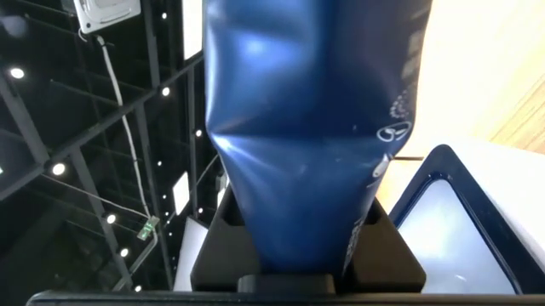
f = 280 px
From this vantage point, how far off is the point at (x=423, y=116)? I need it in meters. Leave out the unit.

0.382

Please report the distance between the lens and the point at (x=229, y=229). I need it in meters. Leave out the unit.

0.076

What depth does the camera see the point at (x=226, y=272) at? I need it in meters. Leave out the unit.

0.065

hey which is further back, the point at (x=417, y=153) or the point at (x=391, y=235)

point at (x=417, y=153)

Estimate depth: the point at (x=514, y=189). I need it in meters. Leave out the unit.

0.093

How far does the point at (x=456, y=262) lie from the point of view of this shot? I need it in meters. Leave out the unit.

0.112

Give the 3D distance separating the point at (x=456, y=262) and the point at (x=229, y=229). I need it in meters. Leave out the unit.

0.097

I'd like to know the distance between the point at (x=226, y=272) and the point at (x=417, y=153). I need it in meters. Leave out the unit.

0.364

